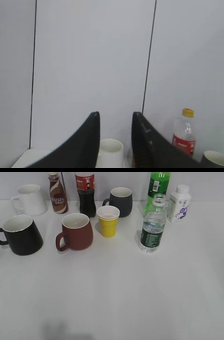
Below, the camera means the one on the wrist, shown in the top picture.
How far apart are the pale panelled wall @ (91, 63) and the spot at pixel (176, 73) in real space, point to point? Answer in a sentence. The distance is about 297 mm.
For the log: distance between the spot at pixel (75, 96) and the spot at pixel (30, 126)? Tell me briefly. About 195 mm, straight-line.
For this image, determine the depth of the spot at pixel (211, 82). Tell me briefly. About 604 mm from the camera.
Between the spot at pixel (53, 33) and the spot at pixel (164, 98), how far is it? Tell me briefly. Roughly 445 mm in a straight line.
